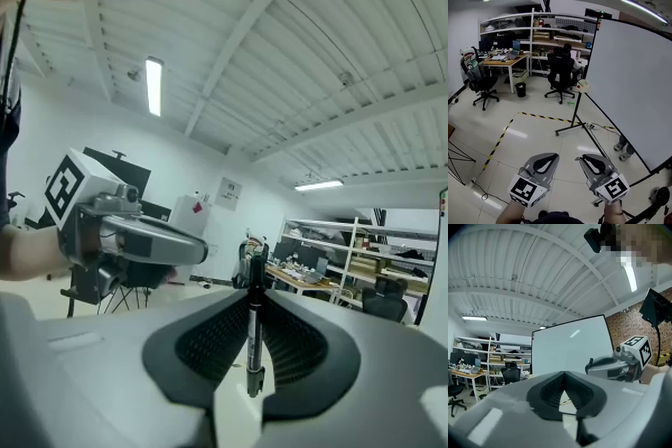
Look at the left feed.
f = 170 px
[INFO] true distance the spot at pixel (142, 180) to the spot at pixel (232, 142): 1.9 m.
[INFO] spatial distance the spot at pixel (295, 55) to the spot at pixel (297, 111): 0.8 m.
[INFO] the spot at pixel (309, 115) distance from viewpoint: 1.8 m.
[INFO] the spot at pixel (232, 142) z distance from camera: 3.3 m.
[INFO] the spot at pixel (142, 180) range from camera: 2.7 m.
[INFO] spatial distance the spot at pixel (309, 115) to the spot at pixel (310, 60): 0.8 m.
